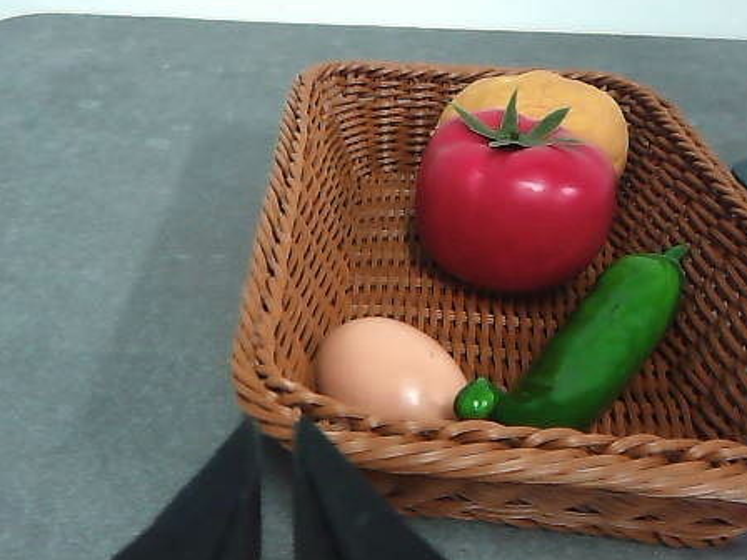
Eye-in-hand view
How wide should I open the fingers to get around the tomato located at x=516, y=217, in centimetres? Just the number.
7.8
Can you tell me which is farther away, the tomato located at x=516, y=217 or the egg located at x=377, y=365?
tomato
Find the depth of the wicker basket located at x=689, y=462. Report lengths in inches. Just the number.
7.6
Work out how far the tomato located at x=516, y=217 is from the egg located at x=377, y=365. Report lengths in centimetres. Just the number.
9.7
